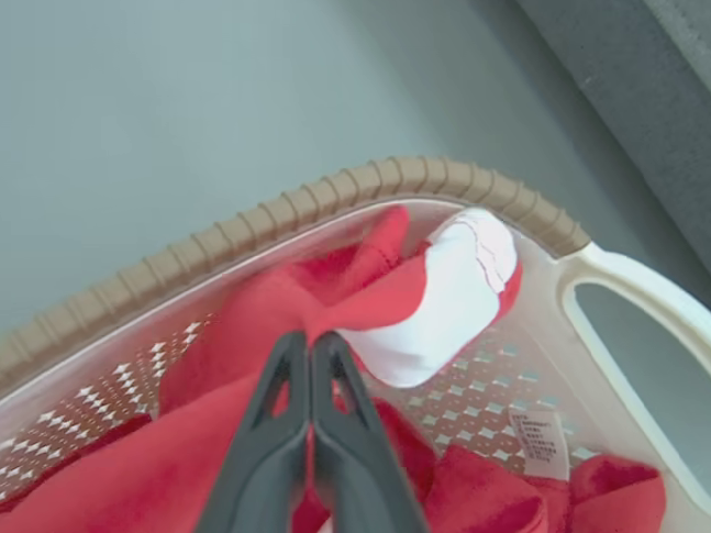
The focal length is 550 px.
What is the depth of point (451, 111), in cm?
29.3
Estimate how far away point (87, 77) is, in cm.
22.2
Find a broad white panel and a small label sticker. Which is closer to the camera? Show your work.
Broad white panel: at (457, 291), depth ≈ 12.3 cm
Small label sticker: at (540, 439), depth ≈ 16.9 cm
Compare the depths: 12.3 < 16.9
Closer: broad white panel
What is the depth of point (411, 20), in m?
0.296
